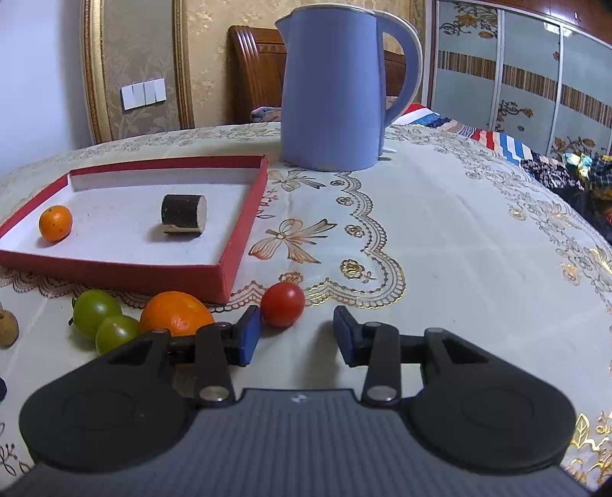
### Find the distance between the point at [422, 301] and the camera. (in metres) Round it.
0.18

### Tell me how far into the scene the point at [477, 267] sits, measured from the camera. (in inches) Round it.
8

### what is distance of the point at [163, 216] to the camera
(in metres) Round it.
0.22

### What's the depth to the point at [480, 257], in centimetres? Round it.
22

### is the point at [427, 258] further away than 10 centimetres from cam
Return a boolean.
true

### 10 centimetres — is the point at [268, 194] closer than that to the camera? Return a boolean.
false

